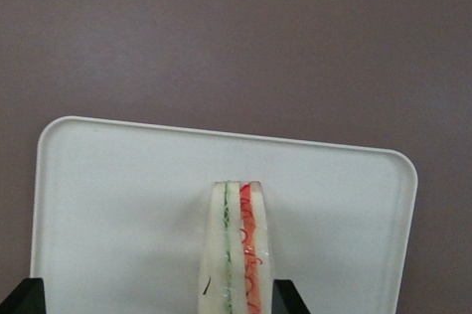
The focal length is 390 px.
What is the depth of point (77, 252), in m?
0.40
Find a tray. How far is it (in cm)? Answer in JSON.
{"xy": [118, 217], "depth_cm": 39.2}
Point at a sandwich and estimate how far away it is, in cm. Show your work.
Location: (234, 255)
Endpoints: (201, 261), (270, 261)
Size in pixels = 270 - 201 = 69 px
Real size ≈ 6.5 cm
Distance from the camera = focal length · real size / size in pixels = 390 · 6.5 / 69 = 36.7 cm
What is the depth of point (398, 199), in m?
0.39
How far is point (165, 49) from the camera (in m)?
0.38
